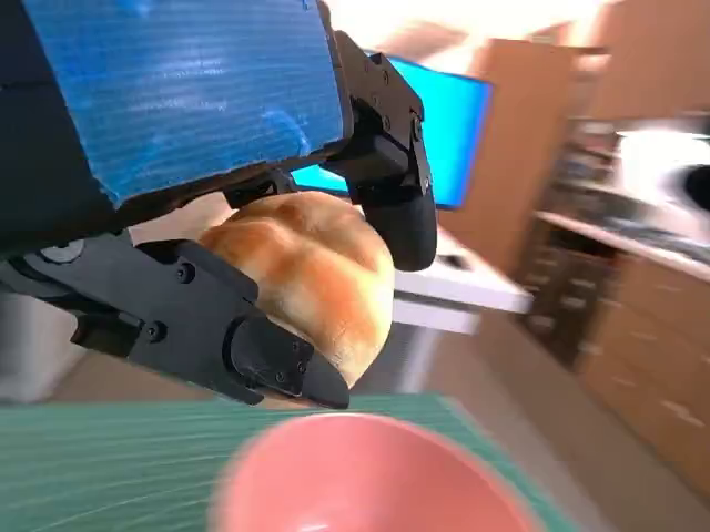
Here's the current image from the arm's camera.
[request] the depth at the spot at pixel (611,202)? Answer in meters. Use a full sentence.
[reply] As far as I can tell, the spot at pixel (611,202) is 2.47 m from the camera.
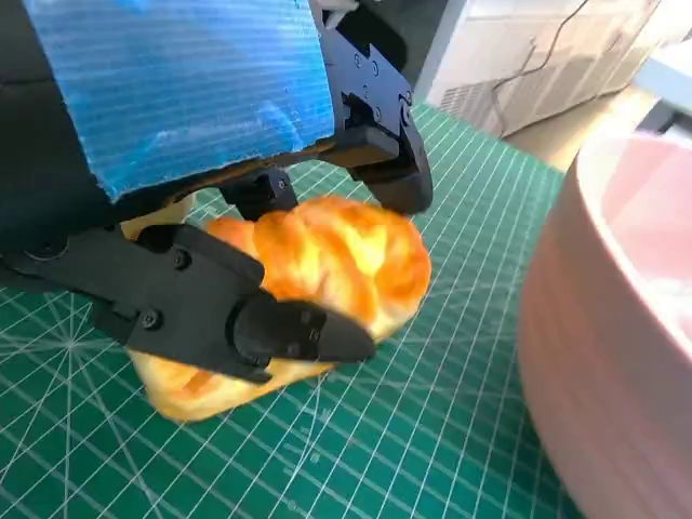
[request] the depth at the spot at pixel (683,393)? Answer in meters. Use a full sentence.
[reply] As far as I can tell, the spot at pixel (683,393) is 0.08 m from the camera.
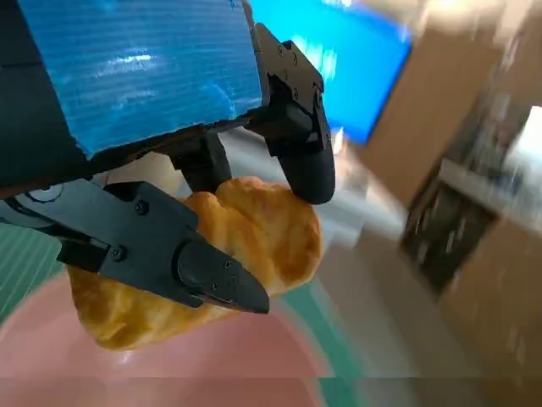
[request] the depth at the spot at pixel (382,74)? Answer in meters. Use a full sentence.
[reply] As far as I can tell, the spot at pixel (382,74) is 0.89 m from the camera.
